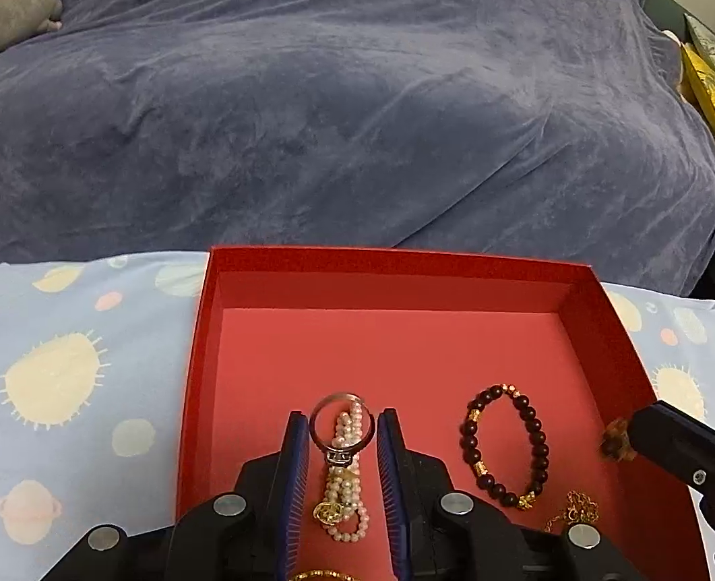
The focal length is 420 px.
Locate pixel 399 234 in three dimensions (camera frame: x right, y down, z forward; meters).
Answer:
(0.073, -0.096, 0.716)

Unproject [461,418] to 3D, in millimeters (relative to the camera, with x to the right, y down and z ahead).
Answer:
(58, 70, 218)

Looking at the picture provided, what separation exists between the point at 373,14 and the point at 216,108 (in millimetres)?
474

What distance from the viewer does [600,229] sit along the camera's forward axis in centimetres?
75.5

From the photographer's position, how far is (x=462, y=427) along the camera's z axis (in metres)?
0.213

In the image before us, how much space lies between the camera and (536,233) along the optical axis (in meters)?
0.747

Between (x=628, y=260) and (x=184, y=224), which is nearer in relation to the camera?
(x=184, y=224)

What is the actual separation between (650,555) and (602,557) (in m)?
0.189

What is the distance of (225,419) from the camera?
0.643ft

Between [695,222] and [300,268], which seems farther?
[695,222]

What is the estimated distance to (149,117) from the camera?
56.1 cm

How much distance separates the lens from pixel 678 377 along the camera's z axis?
0.272m

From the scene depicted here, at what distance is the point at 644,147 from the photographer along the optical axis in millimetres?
708

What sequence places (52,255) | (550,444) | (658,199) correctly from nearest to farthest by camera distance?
(550,444) < (52,255) < (658,199)

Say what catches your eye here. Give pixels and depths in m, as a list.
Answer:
- planet-print cloth (7, 394): 0.172 m
- blue-grey throw (317, 72): 0.590 m

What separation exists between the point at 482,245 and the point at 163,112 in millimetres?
596

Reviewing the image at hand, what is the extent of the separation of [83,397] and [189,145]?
0.514 metres

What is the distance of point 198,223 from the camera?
0.673 metres
